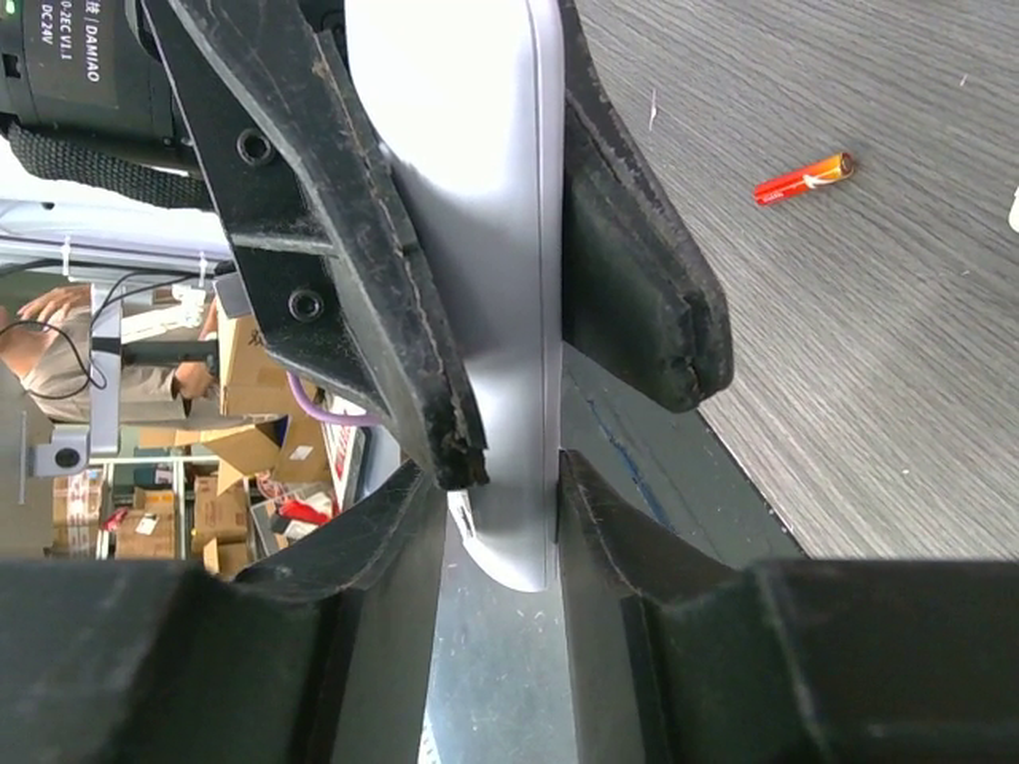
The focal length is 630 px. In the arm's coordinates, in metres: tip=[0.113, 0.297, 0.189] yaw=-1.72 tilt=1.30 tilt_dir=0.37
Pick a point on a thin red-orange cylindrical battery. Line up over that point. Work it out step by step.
Thin red-orange cylindrical battery: pixel (836, 167)
Going straight down, the gripper lands at: (902, 457)
Gap right in the picture ~ -0.010 m
Gap up in the picture ~ 0.117 m
Picture right, in the arm's axes = (cos(yaw), sin(yaw)) = (cos(-1.72), sin(-1.72)) = (-0.149, -0.989)
Picture up, in the arm's axes = (-sin(yaw), cos(yaw)) = (0.989, -0.149)
Move = gap right * picture right + gap up * picture up = -0.010 * (-0.149, -0.989) + 0.117 * (0.989, -0.149) = (0.117, -0.008) m
Target = tip + move = (0.113, 0.297) + (0.117, -0.008) = (0.230, 0.289) m
Distance to move = sqrt(0.117**2 + (-0.008)**2) = 0.117 m
Lined up already (within 0.02 m)? 0.117 >= 0.02, so no
